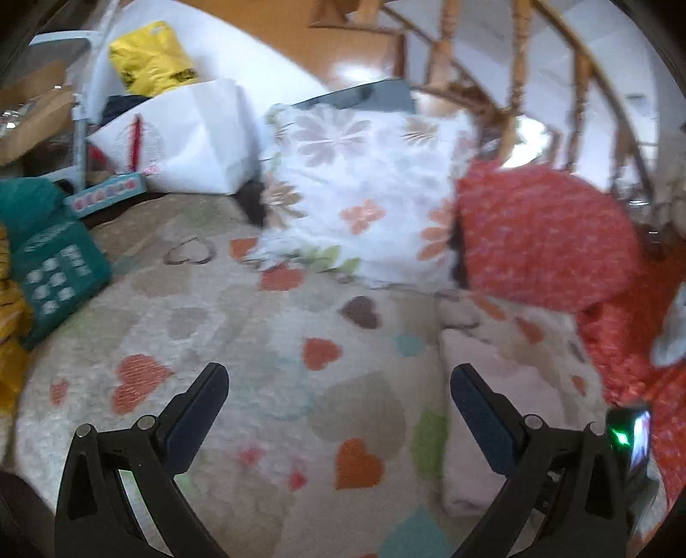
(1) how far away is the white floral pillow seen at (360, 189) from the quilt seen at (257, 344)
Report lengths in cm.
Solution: 34.7 cm.
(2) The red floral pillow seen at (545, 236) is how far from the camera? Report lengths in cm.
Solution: 50.4 cm.
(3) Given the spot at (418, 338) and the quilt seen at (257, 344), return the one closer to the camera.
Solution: The quilt seen at (257, 344).
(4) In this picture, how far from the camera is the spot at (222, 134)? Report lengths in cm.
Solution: 54.9 cm.
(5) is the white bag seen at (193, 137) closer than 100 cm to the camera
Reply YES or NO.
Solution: YES.
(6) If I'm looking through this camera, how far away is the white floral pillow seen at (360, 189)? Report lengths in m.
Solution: 0.497 m.
